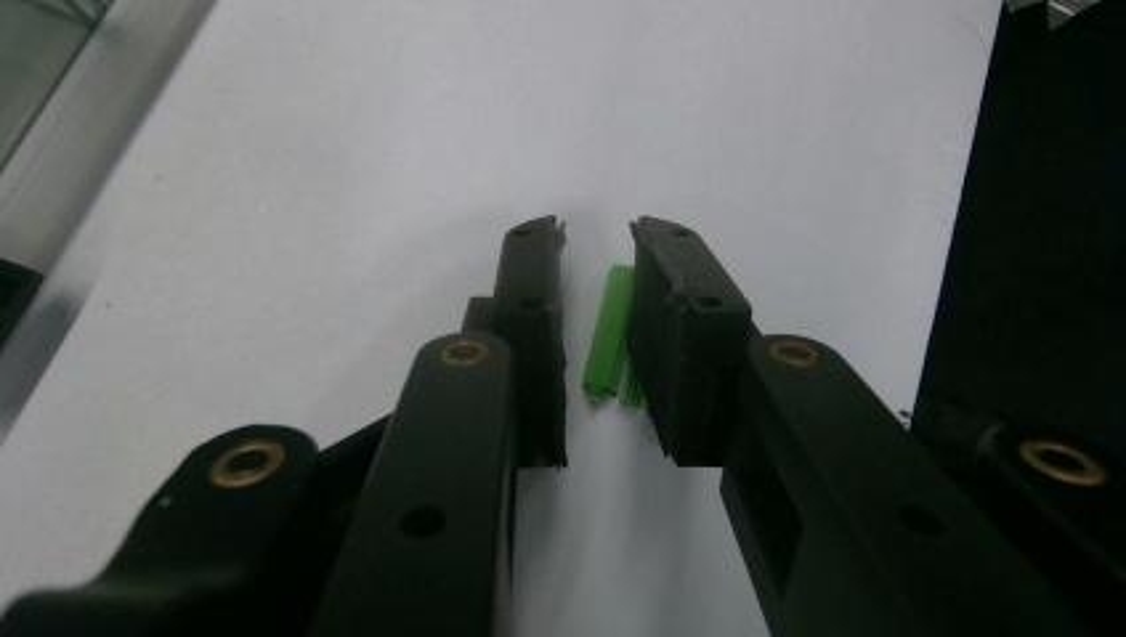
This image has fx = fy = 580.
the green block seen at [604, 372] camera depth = 4.2 inches
